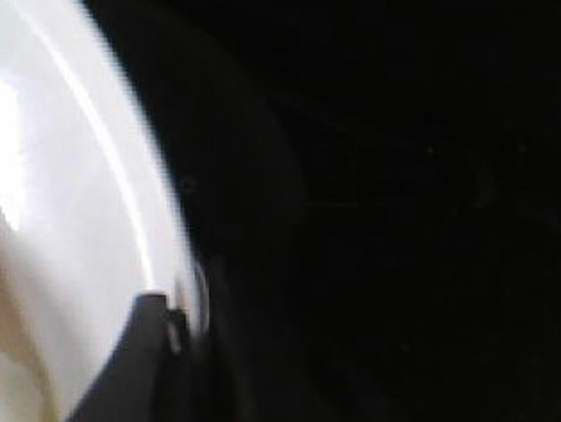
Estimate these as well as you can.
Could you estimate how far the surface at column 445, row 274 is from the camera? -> 7.0in
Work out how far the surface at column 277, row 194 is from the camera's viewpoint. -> 7.0in
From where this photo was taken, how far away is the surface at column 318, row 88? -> 7.0in
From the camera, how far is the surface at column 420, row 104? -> 6.9in
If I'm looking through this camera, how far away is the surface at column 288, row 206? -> 7.0in
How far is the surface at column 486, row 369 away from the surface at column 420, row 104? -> 2.0in
